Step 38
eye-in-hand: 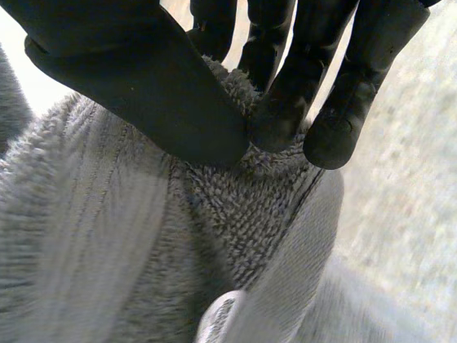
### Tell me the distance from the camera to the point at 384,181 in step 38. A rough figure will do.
0.55 m

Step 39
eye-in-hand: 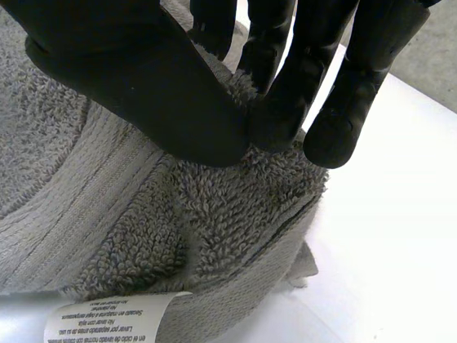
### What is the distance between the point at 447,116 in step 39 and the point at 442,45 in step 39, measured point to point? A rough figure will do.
0.12 m

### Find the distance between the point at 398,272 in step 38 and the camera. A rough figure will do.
0.53 m

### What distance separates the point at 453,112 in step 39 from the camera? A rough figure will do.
0.55 m

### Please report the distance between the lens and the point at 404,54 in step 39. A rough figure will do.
0.57 m

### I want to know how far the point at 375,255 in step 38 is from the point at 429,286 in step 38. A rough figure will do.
0.09 m

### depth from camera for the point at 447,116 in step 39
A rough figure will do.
0.54 m

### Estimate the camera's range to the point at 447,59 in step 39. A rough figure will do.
0.53 m

